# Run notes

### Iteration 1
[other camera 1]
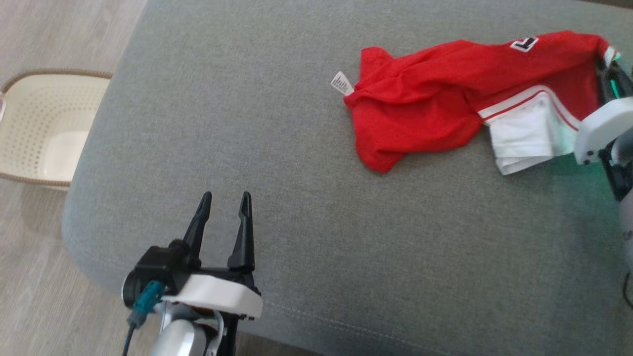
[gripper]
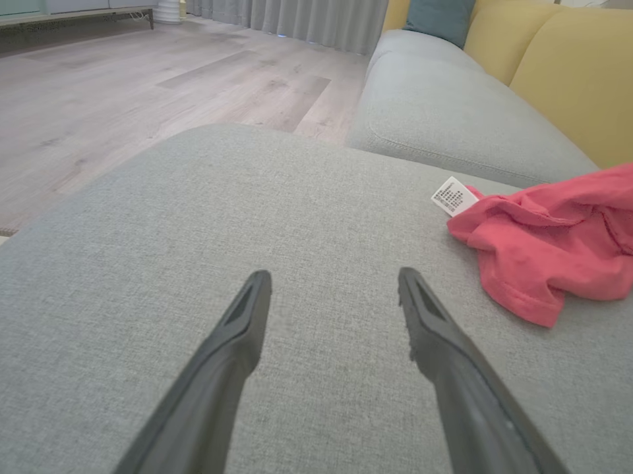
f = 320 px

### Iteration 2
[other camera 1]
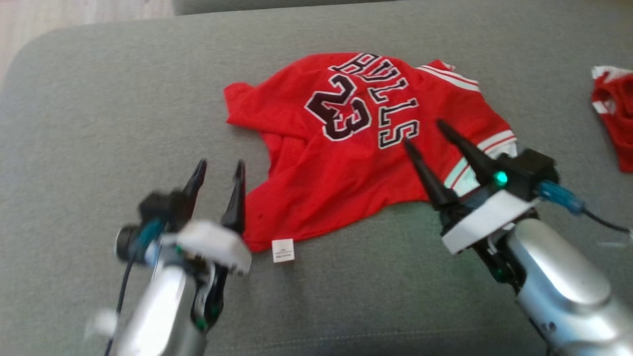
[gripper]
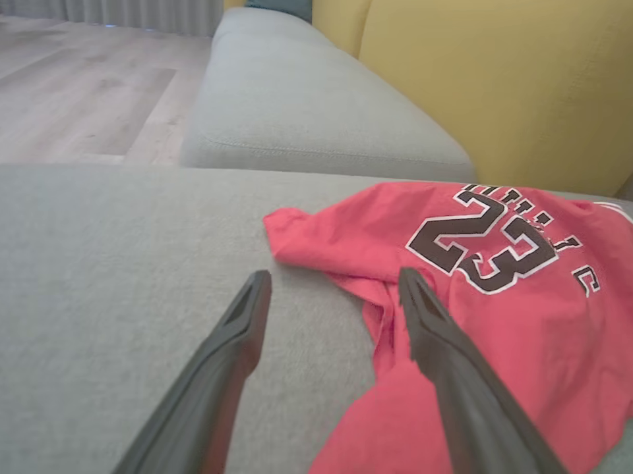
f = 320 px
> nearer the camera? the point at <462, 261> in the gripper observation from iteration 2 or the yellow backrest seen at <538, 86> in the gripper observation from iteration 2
point at <462, 261> in the gripper observation from iteration 2

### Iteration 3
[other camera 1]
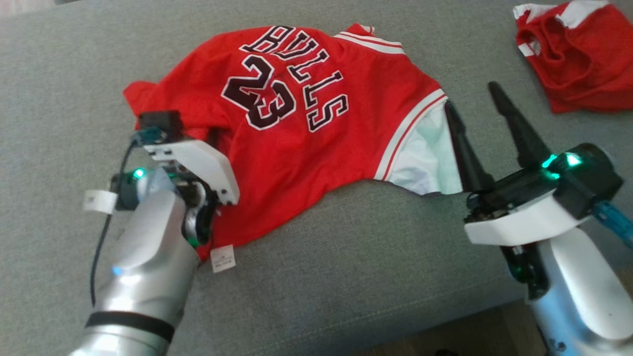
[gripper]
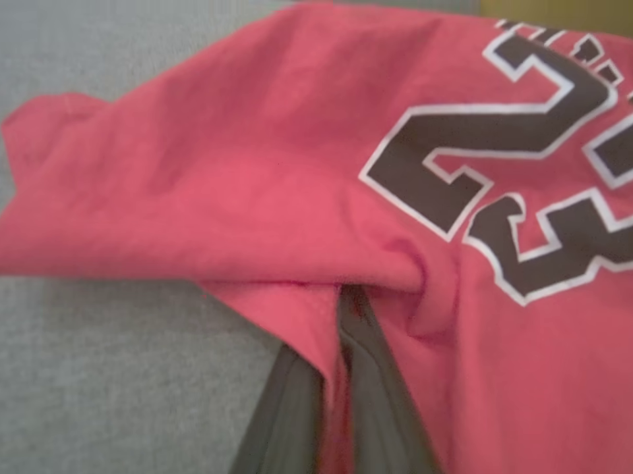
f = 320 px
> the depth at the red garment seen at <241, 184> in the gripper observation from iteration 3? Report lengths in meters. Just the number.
0.102
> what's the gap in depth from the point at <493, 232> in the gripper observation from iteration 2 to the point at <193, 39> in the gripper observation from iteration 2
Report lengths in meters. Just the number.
2.661
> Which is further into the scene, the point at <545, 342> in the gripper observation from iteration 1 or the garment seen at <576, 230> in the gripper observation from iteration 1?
garment seen at <576, 230> in the gripper observation from iteration 1
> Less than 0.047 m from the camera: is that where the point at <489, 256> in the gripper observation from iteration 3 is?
Nope.
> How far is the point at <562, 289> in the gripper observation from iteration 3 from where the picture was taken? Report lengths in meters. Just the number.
0.100
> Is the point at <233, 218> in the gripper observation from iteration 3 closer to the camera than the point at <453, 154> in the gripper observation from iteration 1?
Yep.
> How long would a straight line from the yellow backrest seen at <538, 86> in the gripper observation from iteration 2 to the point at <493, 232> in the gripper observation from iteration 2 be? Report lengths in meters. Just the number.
0.484
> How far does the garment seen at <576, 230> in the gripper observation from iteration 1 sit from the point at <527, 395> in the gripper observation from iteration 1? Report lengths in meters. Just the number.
0.166
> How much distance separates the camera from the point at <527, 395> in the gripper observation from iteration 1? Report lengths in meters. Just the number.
0.178
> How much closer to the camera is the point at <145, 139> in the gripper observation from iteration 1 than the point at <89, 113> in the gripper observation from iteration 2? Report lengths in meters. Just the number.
0.193
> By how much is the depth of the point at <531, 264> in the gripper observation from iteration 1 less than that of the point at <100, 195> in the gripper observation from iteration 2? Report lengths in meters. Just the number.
0.082
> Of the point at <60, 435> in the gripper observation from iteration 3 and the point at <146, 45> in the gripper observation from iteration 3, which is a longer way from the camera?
point at <146, 45> in the gripper observation from iteration 3
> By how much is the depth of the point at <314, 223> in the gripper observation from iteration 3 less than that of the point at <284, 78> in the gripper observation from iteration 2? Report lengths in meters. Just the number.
0.653
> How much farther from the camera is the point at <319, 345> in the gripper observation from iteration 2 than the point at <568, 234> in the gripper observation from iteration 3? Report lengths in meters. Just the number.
0.088
